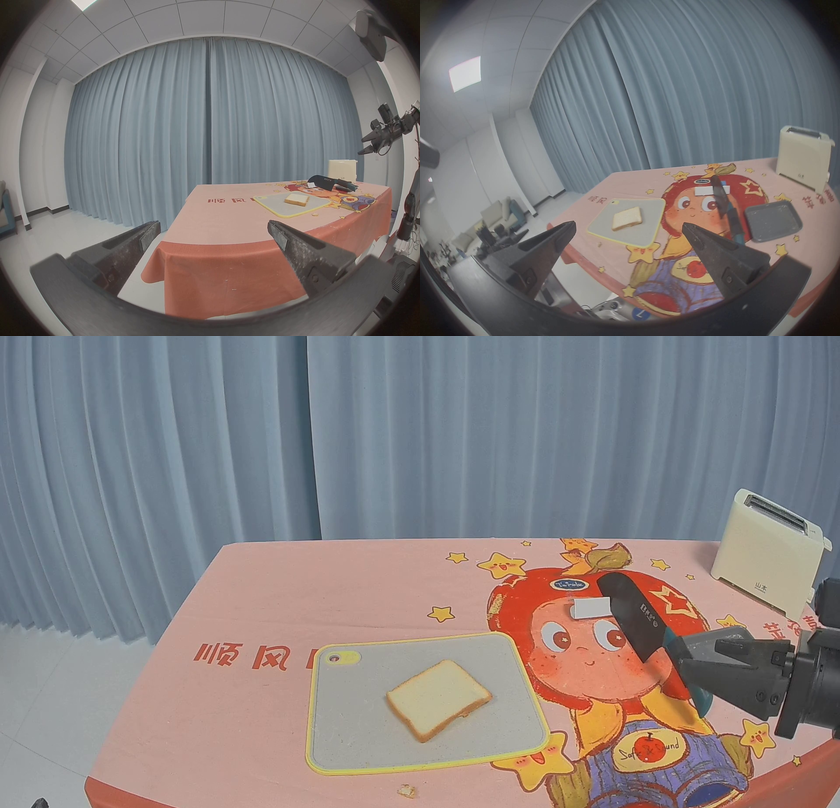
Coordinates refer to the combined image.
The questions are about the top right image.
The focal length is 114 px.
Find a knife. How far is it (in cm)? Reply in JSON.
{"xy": [726, 206], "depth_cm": 21.1}
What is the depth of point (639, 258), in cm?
22.7
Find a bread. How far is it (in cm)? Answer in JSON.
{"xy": [627, 218], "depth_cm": 35.5}
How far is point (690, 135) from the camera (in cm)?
91.7
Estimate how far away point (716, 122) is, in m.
0.75
